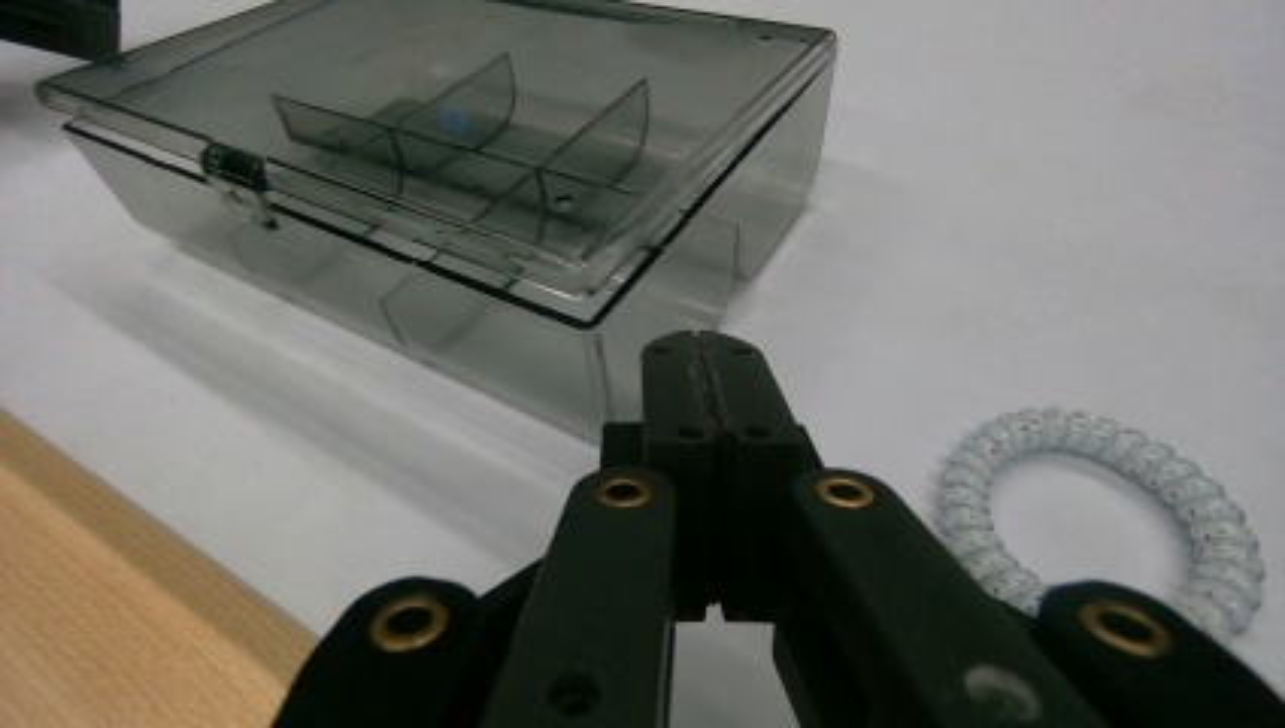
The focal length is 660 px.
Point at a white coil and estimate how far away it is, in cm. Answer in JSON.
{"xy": [1219, 599], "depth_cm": 11.4}
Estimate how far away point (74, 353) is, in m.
0.184
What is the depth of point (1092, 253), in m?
0.185
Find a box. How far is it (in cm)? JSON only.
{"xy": [416, 180], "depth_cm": 21.6}
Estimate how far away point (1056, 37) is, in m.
0.281
